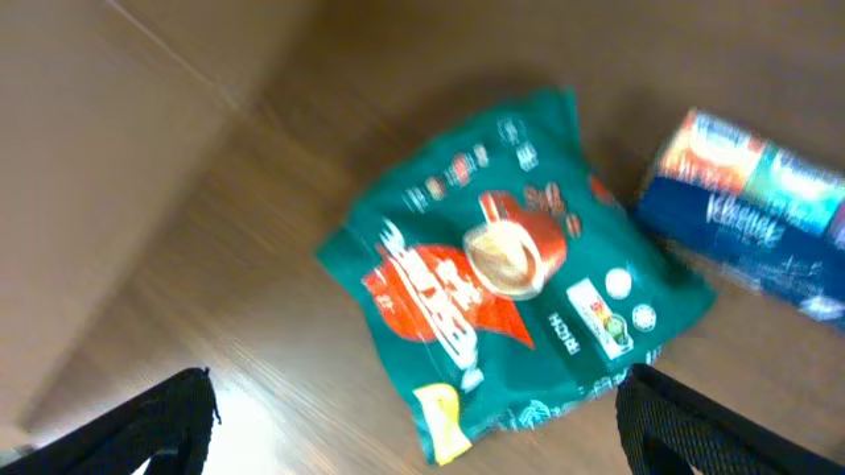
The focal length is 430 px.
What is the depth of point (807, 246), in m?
0.261
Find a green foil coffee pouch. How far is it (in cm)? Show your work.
Pixel: (518, 292)
Endpoints: (435, 138), (582, 399)
Apparent span = √((582 - 435)² + (399 - 138)²) = 300 px
True span ≈ 20.6 cm
Distance = focal length × true span / apparent span = 430 × 20.6 / 300 = 29.5 cm
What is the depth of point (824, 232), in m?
0.259
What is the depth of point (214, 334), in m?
0.391
